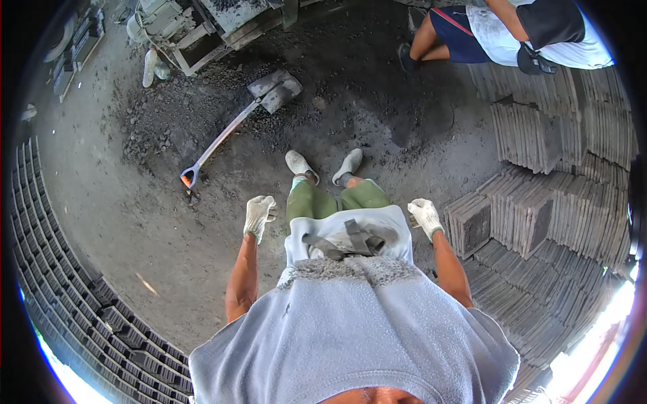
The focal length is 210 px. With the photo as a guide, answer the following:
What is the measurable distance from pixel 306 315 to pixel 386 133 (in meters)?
1.226

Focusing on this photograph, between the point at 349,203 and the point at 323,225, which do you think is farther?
the point at 349,203

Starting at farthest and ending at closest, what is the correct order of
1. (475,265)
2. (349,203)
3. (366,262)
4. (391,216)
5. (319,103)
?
1. (475,265)
2. (319,103)
3. (349,203)
4. (391,216)
5. (366,262)

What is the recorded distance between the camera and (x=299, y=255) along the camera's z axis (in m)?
0.436

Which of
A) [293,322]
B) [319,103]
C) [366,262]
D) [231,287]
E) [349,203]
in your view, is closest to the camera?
[293,322]

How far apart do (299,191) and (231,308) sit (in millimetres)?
416

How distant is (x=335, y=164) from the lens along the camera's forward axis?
1223 millimetres

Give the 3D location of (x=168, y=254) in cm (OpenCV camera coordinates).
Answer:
(-122.3, 38.1, 120.9)

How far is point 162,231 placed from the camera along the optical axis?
45.02 inches

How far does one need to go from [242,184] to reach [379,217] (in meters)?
0.994

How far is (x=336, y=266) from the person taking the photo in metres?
0.294

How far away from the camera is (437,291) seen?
0.782 feet

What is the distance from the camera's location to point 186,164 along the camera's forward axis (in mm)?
1069

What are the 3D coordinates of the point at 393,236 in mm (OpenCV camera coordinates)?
(131, 63, 396)

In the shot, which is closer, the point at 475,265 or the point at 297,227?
the point at 297,227

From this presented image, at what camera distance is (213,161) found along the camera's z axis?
1.093 metres

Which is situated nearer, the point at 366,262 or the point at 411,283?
the point at 411,283

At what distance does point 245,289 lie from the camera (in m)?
0.390

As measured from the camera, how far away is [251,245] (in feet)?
1.572

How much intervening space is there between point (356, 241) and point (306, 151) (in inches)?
35.98

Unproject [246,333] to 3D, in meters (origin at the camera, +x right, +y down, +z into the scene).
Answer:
(-0.096, 0.152, 0.196)

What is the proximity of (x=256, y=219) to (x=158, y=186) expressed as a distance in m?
1.113

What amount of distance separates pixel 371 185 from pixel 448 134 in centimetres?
94.8
